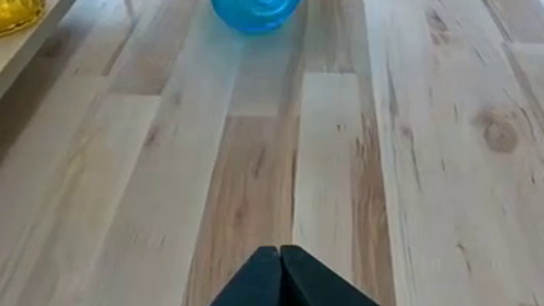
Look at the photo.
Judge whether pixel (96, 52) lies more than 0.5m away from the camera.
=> No.
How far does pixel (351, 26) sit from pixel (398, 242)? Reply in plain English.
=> They're about 0.202m apart.
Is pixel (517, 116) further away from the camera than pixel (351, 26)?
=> No.
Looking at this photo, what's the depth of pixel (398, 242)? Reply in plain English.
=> It's roughly 0.226m from the lens.
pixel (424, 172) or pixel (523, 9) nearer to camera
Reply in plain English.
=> Pixel (424, 172) sits closer.
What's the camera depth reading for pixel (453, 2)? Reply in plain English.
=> Roughly 0.401m from the viewpoint.
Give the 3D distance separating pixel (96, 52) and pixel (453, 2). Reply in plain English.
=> Estimated: 0.276m.
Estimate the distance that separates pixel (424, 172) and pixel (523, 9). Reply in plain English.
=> Roughly 0.207m.
